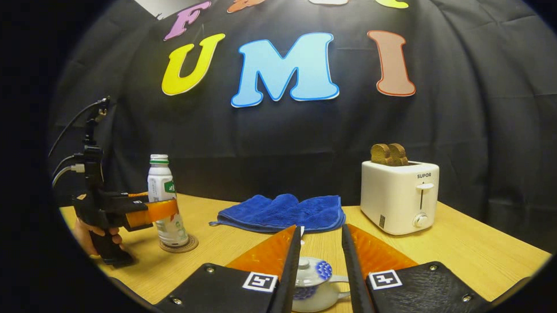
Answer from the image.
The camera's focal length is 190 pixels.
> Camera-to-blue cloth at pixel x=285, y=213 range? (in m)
0.420
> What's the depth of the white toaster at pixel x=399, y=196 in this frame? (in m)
0.279
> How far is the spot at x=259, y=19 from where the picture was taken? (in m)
0.593
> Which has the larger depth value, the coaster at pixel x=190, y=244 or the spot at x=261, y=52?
spot at x=261, y=52
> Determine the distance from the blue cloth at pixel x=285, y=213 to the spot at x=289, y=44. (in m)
0.638
